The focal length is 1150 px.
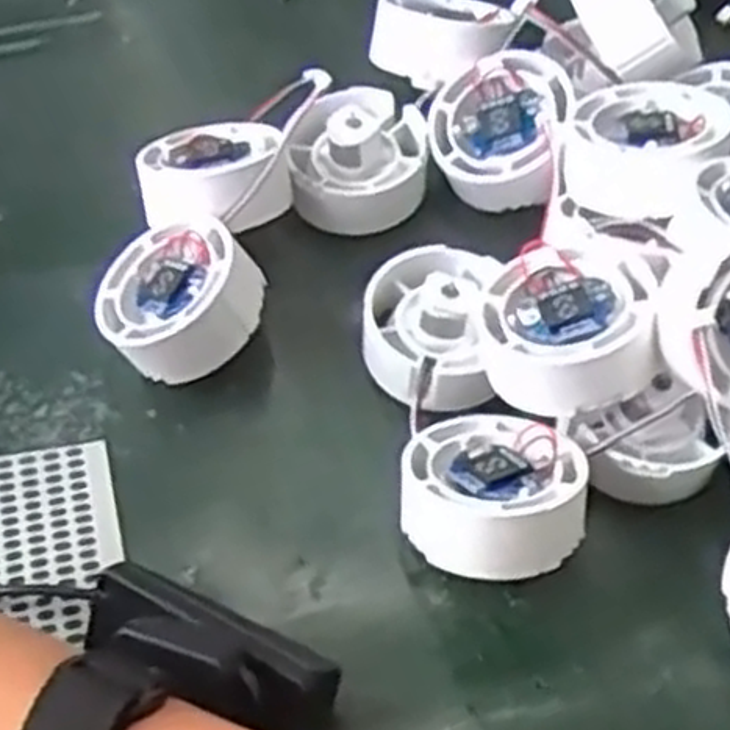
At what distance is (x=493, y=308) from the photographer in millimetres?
361

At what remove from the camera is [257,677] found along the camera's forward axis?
0.975 feet

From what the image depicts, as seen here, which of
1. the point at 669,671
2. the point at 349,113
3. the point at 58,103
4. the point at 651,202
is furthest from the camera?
the point at 58,103

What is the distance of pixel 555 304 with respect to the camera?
361 mm

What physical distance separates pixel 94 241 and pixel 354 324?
105 millimetres

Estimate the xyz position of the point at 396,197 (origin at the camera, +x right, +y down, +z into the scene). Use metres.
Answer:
(0.011, -0.061, 0.427)

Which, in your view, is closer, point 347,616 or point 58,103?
point 347,616

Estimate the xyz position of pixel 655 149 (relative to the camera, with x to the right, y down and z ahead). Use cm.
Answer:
(9.5, -7.1, 39.1)

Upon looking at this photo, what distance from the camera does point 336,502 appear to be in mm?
373

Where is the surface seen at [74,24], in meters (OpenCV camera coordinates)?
(-0.130, -0.152, 0.509)

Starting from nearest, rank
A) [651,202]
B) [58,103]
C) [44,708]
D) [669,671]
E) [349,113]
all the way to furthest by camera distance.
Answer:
[44,708], [669,671], [651,202], [349,113], [58,103]

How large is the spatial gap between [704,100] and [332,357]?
0.508 ft

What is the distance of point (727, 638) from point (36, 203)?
0.29 meters

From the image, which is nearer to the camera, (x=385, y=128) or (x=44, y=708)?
(x=44, y=708)

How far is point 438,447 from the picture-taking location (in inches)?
14.13

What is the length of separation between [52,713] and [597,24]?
325mm

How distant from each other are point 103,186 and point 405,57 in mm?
130

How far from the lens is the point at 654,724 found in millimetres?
331

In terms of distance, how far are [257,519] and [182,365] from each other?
0.06 meters

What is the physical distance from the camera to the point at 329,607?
353 mm

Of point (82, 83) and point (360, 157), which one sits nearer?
point (360, 157)

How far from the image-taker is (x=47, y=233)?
43.5 cm

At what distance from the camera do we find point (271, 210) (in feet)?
1.34
